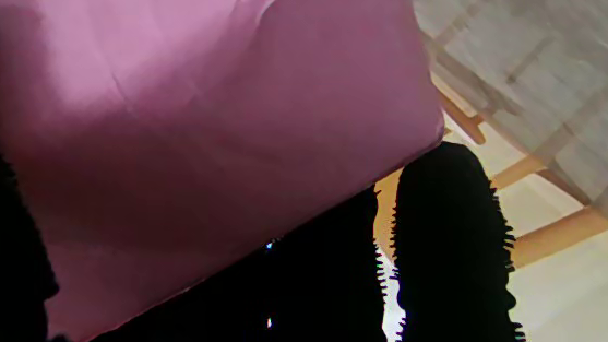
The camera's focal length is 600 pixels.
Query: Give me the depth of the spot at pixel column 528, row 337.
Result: Roughly 0.399 m
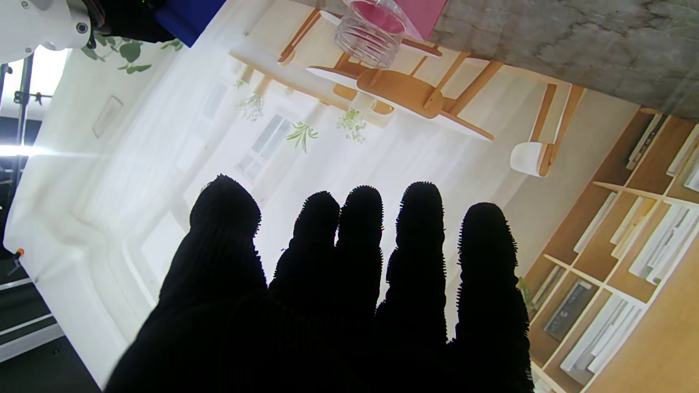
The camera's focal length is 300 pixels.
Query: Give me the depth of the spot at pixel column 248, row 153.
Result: Roughly 0.658 m
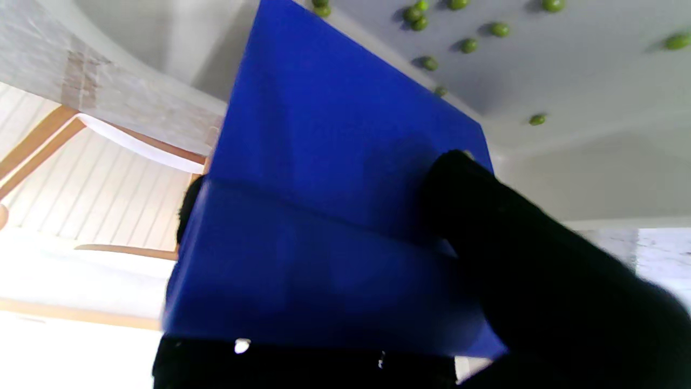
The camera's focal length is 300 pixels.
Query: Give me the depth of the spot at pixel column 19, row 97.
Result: Roughly 0.259 m
